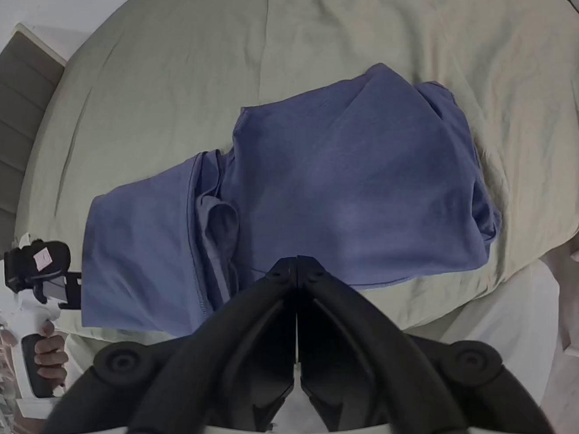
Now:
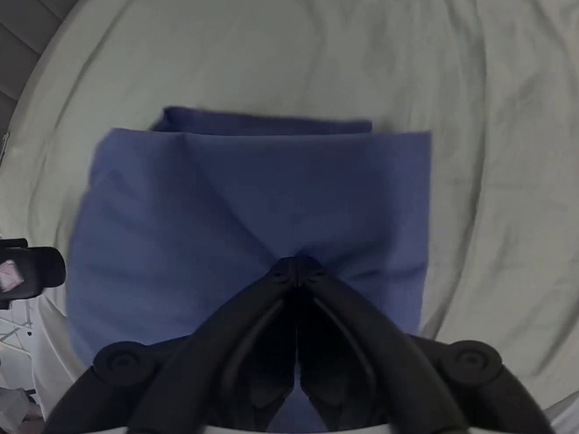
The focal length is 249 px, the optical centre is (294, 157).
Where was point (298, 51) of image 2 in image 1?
[166, 124]
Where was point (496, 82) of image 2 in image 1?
[268, 87]
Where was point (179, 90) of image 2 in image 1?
[119, 167]
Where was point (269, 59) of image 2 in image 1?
[154, 134]
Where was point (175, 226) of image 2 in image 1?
[123, 230]
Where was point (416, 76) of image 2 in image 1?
[219, 111]
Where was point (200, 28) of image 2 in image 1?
[123, 127]
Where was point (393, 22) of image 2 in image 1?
[210, 83]
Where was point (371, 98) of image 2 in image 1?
[197, 134]
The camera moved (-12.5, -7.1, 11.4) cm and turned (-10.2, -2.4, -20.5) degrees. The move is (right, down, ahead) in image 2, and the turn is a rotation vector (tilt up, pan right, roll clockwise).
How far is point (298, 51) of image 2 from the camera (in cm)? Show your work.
In image 1: (166, 124)
Lens distortion: too large to triangulate
Depth ≈ 17.8 cm
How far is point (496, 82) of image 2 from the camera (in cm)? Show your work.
In image 1: (268, 87)
Lens distortion: too large to triangulate
Depth ≈ 13.4 cm
